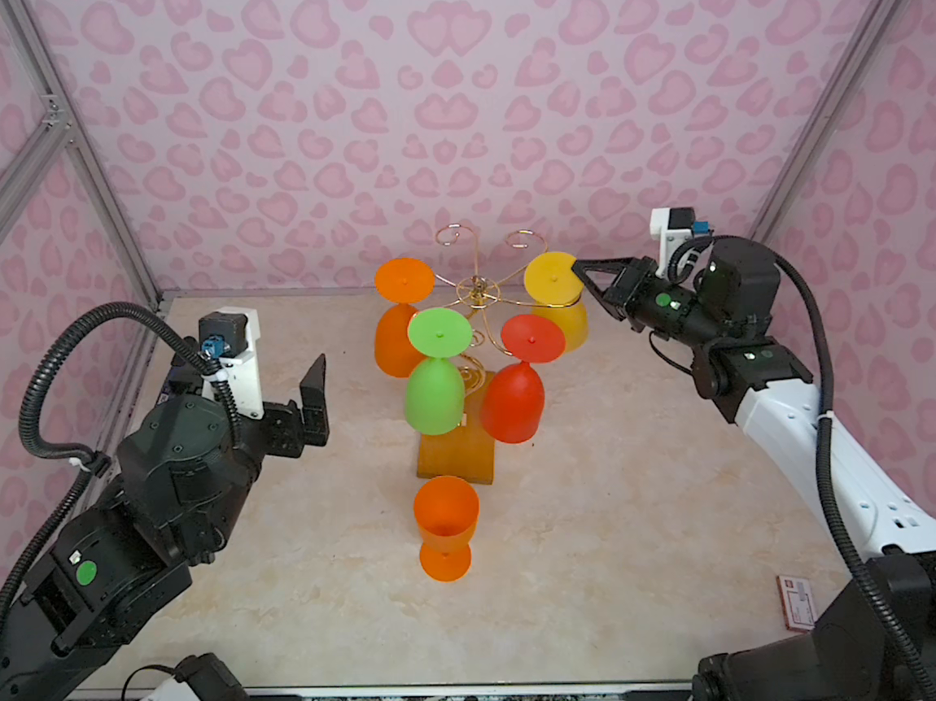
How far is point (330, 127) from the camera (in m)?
0.997
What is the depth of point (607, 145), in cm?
102.4
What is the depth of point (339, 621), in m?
0.834
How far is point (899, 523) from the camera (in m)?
0.449
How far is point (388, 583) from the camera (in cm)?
86.4
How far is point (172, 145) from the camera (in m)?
1.015
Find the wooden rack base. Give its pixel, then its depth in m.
(464, 450), 0.983 m
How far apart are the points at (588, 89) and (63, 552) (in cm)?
92.4
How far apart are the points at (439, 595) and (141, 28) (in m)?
0.914
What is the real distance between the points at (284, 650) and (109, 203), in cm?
79.0
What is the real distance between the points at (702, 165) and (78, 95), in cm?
102.9
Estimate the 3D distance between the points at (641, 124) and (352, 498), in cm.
76.6
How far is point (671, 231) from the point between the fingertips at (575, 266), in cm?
11.8
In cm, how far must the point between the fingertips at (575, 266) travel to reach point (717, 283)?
19.2
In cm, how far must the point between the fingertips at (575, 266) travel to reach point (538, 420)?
20.7
